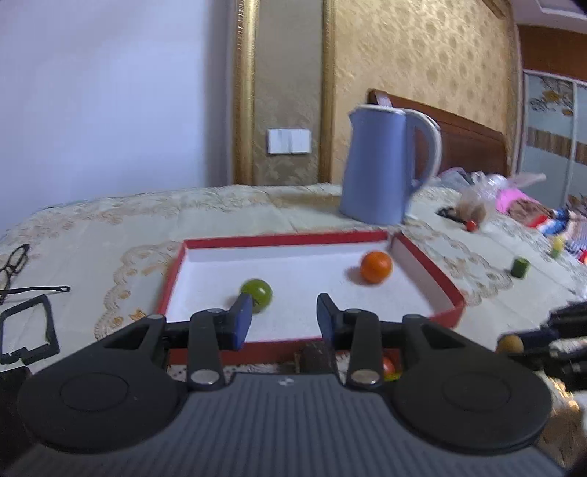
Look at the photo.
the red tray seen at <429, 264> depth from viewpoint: 32.2 centimetres
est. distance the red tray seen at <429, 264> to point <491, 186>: 35.0 centimetres
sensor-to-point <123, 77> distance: 70.2 centimetres
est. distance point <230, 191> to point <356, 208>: 32.0 centimetres
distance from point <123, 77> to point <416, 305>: 102.6 centimetres
